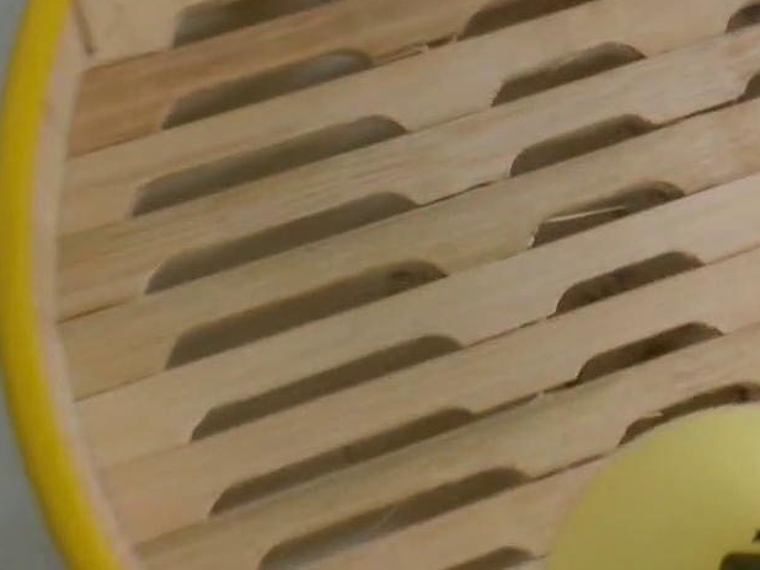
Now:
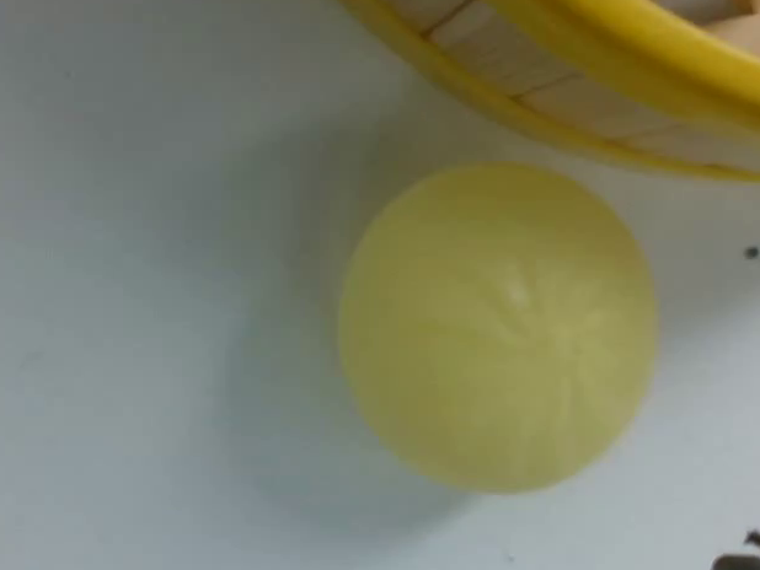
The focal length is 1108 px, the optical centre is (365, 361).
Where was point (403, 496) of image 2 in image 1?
out of view
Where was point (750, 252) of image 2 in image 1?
out of view
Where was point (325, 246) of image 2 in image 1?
out of view
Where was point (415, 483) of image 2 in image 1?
out of view
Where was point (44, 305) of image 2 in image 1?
out of view
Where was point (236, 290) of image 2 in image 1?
out of view
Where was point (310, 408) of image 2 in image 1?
out of view
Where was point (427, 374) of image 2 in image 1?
out of view
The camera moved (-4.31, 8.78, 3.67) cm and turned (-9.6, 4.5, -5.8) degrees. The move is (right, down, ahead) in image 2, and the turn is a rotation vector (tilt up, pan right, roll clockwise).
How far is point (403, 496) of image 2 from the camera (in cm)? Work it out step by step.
Same point in image 1: out of view, so can't triangulate
Depth by eye ≈ 20.5 cm
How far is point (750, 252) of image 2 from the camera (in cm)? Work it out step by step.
Same point in image 1: out of view, so can't triangulate
Depth by eye ≈ 21.5 cm
